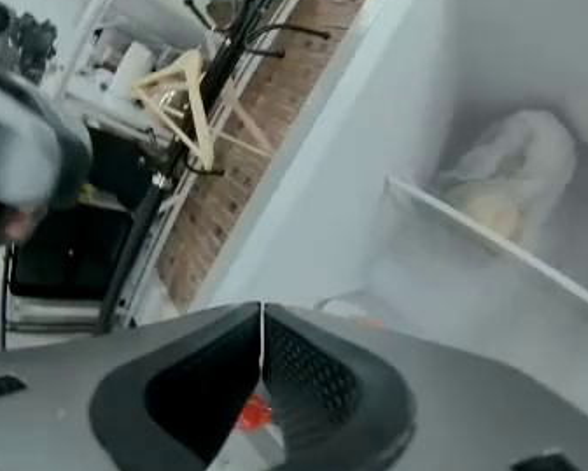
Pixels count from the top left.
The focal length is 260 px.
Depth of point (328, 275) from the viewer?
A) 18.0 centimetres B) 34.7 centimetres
B) 34.7 centimetres

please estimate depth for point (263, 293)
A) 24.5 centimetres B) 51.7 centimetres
A) 24.5 centimetres

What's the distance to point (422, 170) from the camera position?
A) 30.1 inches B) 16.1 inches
B) 16.1 inches

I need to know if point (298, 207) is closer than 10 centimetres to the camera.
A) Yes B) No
B) No

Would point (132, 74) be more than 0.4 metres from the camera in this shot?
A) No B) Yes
B) Yes

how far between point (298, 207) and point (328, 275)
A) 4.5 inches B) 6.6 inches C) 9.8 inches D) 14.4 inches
B) 6.6 inches

